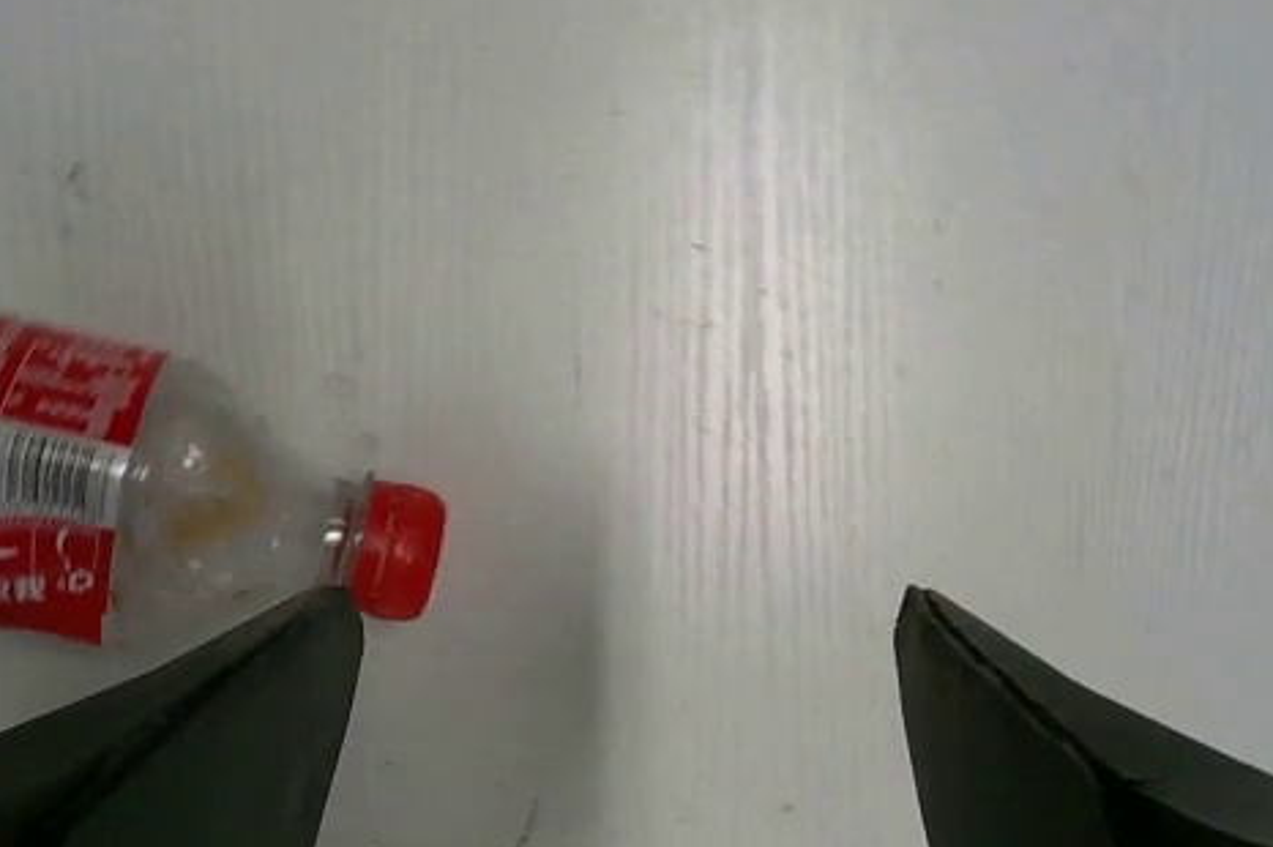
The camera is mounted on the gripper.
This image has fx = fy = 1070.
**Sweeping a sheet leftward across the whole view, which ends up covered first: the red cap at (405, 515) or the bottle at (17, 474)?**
The red cap

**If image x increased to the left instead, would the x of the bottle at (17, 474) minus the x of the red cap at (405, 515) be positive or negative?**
Positive

